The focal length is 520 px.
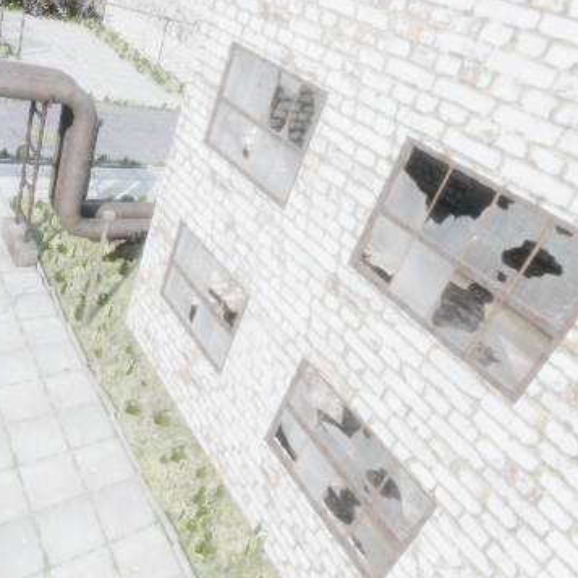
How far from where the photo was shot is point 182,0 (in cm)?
3643

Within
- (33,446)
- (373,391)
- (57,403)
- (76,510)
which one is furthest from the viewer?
(57,403)

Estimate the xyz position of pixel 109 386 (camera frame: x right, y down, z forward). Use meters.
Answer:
(-4.19, 2.18, 11.98)

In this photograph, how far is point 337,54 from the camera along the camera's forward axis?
7.63 meters

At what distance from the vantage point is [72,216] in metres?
14.1

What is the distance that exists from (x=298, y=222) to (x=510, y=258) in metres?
8.11

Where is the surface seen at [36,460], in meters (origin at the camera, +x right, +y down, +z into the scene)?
(-4.83, 3.21, 9.90)

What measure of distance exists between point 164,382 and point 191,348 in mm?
1659

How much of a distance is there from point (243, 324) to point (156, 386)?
374cm

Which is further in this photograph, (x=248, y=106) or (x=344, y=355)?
(x=248, y=106)

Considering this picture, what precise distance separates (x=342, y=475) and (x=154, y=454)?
435 cm

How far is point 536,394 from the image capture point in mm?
6273

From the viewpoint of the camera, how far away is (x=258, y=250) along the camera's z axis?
9518 millimetres

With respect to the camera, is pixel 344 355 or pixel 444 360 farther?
pixel 344 355

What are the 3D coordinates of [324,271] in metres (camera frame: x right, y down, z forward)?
(0.54, -0.33, 8.38)

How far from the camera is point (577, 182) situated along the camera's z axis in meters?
5.63

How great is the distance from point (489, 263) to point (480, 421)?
7595mm

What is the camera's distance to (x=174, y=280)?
13708 mm

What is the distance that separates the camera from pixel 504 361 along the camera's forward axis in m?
9.59

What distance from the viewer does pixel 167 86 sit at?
3491 cm

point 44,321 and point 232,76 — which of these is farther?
point 44,321

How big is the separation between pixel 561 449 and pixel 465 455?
1185mm

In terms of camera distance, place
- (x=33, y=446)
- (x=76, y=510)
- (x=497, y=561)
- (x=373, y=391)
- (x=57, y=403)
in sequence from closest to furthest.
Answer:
(x=497, y=561), (x=373, y=391), (x=76, y=510), (x=33, y=446), (x=57, y=403)
